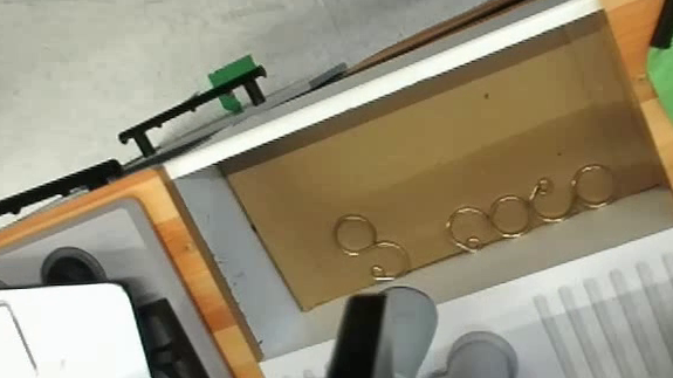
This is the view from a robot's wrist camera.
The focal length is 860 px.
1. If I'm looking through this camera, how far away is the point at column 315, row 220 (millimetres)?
716
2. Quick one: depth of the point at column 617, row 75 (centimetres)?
60.4
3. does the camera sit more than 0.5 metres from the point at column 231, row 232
Yes.
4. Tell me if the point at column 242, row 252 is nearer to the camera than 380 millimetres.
No.
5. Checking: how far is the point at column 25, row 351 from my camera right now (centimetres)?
64.8
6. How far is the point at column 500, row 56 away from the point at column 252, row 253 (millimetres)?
249
